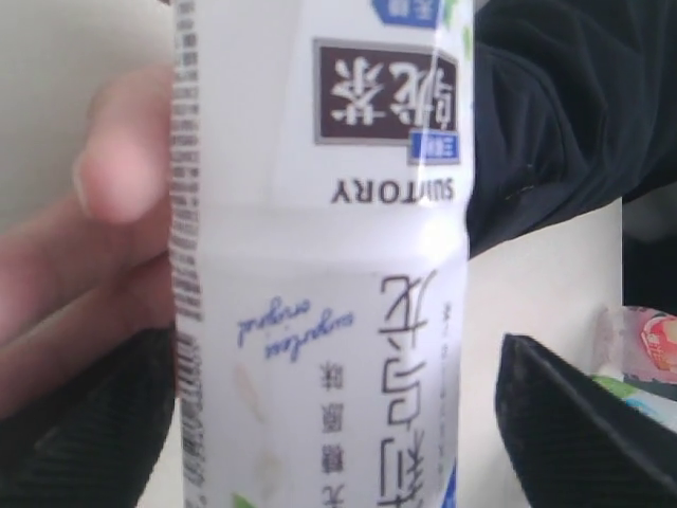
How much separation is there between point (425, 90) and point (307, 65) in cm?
1.8

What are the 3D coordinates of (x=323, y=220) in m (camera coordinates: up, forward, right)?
(0.001, 0.075, -0.002)

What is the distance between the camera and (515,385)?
0.359ft

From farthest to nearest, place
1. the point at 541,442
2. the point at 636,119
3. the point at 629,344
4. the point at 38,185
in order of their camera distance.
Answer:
1. the point at 629,344
2. the point at 636,119
3. the point at 38,185
4. the point at 541,442

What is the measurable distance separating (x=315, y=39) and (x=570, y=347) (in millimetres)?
429

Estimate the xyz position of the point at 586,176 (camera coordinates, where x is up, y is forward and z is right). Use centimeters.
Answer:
(2.3, 22.1, 10.5)

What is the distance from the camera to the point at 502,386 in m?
0.116

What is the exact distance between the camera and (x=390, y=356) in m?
0.081

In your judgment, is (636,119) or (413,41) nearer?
(413,41)

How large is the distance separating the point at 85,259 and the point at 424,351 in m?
0.065

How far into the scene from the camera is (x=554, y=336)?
1.333 feet

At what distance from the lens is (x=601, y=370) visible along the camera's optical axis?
1.590ft

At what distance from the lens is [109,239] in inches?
4.06

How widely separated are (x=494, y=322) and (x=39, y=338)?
0.916 ft

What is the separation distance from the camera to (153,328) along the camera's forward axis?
115 mm

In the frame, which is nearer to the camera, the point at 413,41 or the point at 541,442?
the point at 413,41

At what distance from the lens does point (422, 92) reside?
7.7 cm

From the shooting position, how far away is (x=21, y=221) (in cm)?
13.7

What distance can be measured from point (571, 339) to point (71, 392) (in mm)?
426

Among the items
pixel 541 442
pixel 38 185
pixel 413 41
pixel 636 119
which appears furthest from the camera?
pixel 636 119

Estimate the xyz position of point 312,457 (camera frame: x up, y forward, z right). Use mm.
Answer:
(-35, 81, -4)

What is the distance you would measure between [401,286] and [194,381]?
1.47 inches
